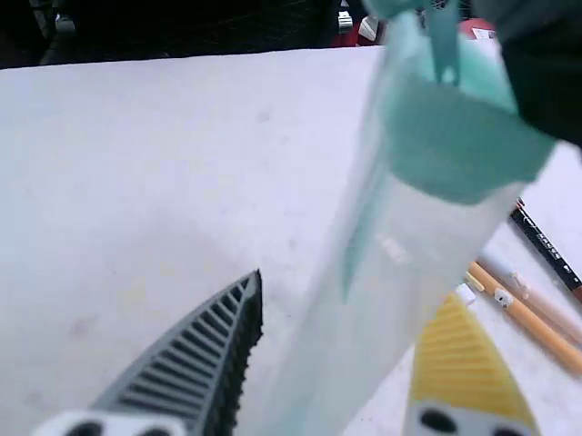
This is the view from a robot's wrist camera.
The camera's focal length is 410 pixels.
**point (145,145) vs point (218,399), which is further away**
point (145,145)

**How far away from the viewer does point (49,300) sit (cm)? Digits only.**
25.2

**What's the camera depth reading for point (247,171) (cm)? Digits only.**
33.0

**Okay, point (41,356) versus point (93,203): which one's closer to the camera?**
point (41,356)

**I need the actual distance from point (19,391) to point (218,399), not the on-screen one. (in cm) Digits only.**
18.8

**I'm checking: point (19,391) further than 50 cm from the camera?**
No

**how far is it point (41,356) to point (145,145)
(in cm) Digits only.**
17.0

